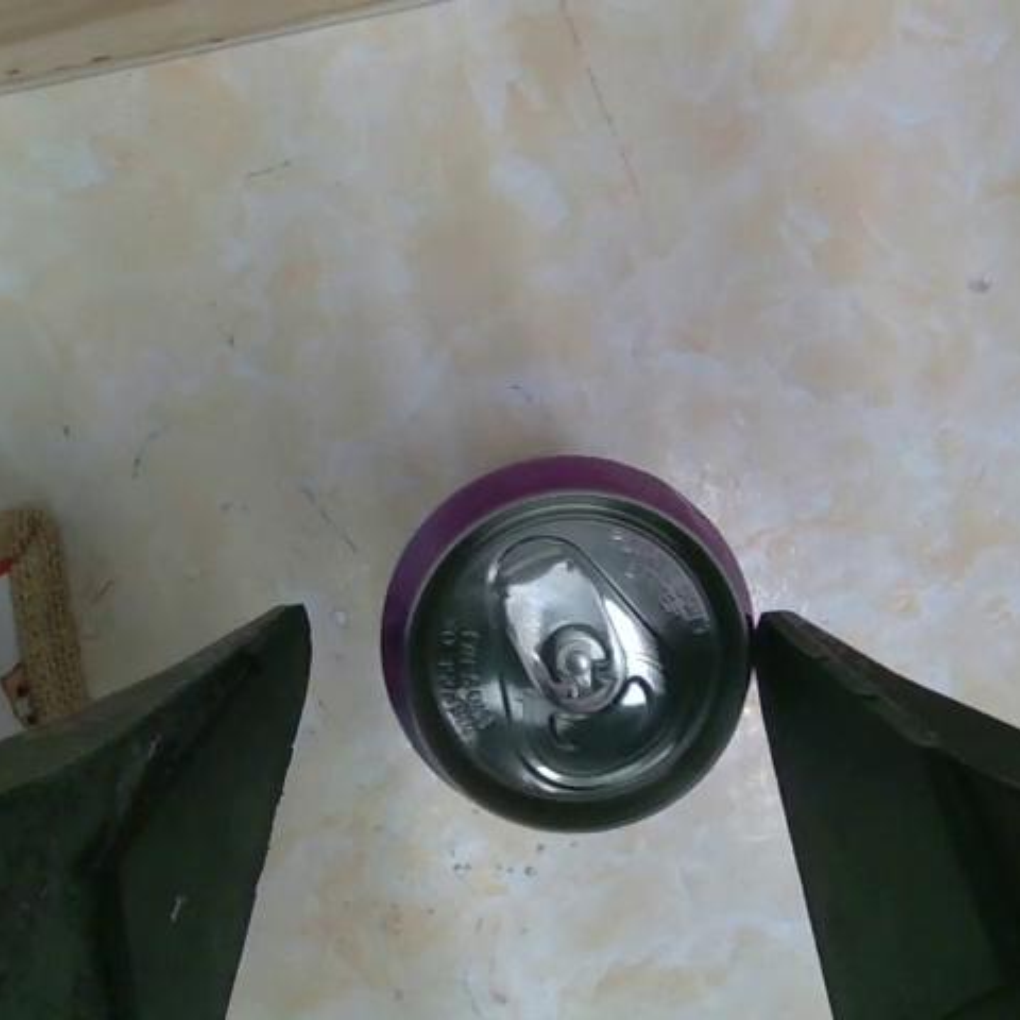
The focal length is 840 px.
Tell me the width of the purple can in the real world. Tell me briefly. The physical width of the purple can comes out to 5.7 cm.
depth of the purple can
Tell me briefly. The purple can sits 12.8 cm from the camera.
